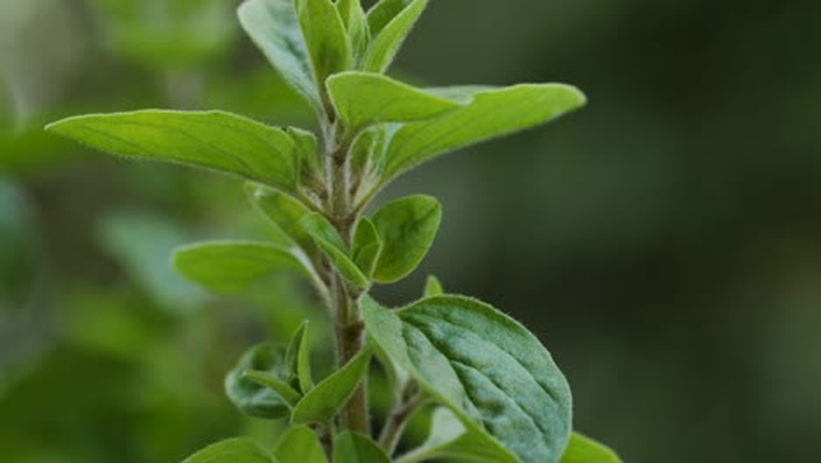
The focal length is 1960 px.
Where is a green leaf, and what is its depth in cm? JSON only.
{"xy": [192, 141], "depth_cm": 14.8}
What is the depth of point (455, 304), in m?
0.148
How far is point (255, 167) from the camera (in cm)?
15.2
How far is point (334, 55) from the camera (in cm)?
15.3
